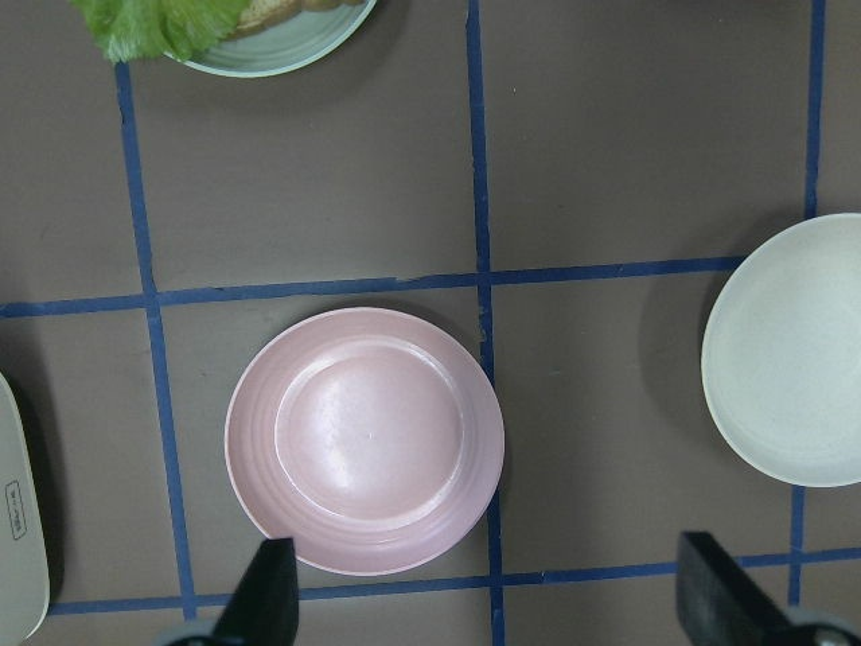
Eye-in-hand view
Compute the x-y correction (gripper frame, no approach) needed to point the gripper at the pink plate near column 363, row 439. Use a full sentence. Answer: The in-plane displacement from the gripper axis to the pink plate near column 363, row 439 amounts to 2.7 in to the left and 2.5 in down.
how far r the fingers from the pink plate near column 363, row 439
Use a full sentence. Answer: The gap between the jaw tips and the pink plate near column 363, row 439 is about 12.7 in.
